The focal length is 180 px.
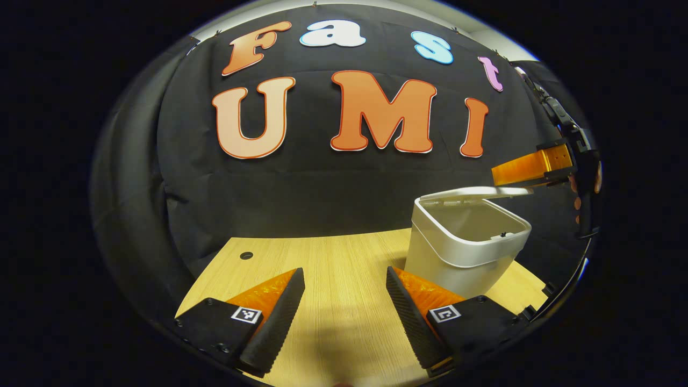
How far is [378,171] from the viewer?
57.4 cm

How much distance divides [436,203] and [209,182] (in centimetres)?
71.9

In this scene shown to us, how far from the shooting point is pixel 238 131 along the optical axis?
1.435 feet

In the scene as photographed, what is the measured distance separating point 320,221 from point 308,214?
0.056 metres

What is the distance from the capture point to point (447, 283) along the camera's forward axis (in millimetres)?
221

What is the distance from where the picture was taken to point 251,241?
632mm

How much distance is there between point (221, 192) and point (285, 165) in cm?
27.9

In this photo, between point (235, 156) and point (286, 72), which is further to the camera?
point (235, 156)

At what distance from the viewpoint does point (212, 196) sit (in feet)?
1.670

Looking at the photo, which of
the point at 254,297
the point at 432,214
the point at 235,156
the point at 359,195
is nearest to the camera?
the point at 254,297

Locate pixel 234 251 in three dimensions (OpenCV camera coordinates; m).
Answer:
(-0.430, 0.242, 0.549)

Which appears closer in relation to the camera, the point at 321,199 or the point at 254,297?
the point at 254,297

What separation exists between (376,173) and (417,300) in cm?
52.5

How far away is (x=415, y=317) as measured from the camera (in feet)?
0.216

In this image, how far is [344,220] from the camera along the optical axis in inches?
25.68

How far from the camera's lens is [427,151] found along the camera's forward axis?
55.3cm

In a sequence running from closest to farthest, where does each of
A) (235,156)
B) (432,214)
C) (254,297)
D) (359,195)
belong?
(254,297), (432,214), (235,156), (359,195)

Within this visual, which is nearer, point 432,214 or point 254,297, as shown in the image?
point 254,297

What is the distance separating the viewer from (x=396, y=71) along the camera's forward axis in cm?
40.9

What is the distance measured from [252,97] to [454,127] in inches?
28.86

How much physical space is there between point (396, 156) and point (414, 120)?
0.164 m

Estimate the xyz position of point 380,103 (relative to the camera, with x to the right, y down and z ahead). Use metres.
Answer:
(0.117, -0.338, 0.461)

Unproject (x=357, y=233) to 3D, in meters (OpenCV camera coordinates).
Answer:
(0.056, 0.168, 0.695)
